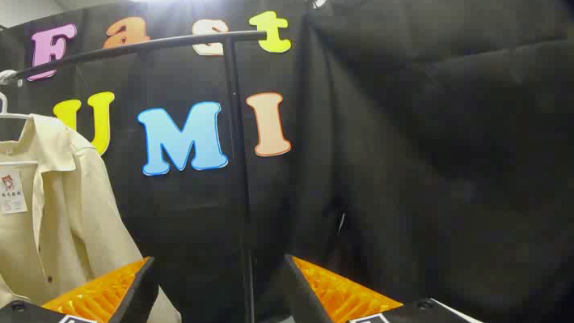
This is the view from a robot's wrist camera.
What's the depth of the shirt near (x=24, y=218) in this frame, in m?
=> Around 0.258 meters.
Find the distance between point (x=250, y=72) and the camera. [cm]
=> Around 99.2 centimeters.
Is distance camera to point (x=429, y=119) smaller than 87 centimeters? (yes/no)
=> Yes.
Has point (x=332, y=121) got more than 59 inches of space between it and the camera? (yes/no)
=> No.
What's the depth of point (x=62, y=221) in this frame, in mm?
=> Around 302 millimeters.
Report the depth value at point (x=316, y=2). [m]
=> Around 1.086 meters.
